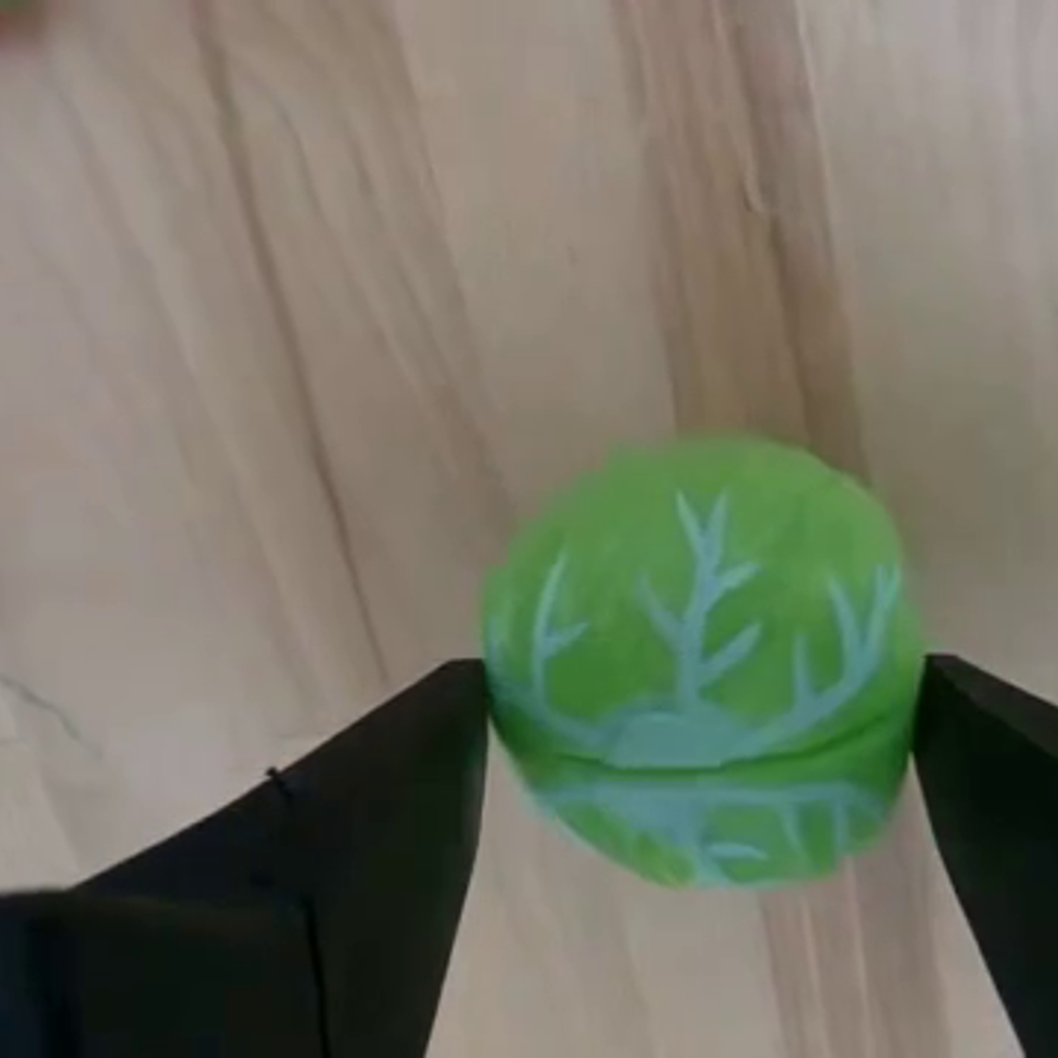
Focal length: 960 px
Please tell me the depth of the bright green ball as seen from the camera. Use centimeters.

The bright green ball is at a depth of 9.2 centimetres.

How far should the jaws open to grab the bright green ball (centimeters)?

The width across the bright green ball works out to 4.4 centimetres.

